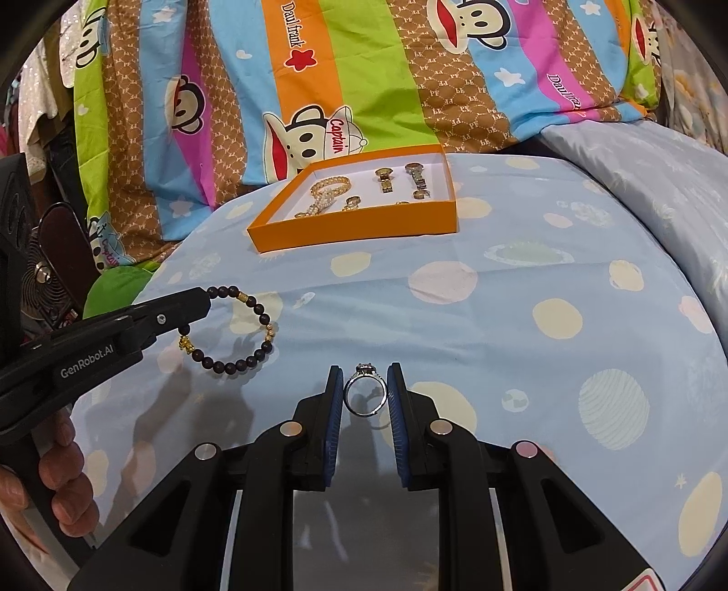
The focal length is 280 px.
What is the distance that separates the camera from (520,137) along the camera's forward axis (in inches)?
14.50

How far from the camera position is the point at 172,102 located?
413 millimetres

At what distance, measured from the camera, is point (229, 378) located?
0.596ft

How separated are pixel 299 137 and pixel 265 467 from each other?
561 millimetres

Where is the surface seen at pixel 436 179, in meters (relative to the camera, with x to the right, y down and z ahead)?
(0.088, -0.157, 0.320)

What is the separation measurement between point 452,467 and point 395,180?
35.4cm

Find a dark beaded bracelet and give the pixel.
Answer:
(237,328)

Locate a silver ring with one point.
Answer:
(365, 394)

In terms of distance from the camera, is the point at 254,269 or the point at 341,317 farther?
the point at 254,269

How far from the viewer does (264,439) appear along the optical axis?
0.232 feet

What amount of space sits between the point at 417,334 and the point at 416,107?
489mm

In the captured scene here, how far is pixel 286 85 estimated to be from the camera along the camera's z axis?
437mm

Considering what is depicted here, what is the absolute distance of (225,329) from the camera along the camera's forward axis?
221 mm

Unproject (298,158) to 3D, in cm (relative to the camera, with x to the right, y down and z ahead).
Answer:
(-13.2, -28.7, 48.6)

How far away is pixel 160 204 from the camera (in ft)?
1.718

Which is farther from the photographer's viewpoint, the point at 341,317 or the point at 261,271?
the point at 261,271

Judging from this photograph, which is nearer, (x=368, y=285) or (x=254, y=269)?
(x=368, y=285)

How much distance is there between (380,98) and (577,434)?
0.578 m

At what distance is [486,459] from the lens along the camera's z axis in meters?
0.068
